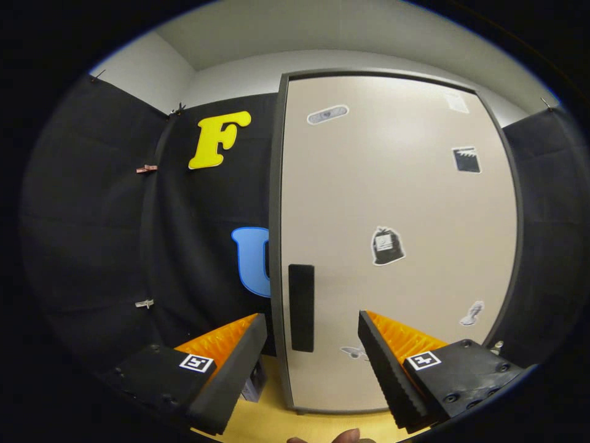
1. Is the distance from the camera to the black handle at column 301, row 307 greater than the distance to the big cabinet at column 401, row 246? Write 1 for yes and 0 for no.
1
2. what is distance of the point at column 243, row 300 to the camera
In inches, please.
That's 29.0 in.
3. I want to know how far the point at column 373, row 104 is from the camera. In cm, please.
The point at column 373, row 104 sits about 23.7 cm away.
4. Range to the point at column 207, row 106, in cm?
83.4 cm from the camera.
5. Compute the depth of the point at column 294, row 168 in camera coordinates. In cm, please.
Depth: 26.8 cm.
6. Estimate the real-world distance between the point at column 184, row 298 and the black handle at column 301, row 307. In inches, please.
They're about 28.5 in apart.
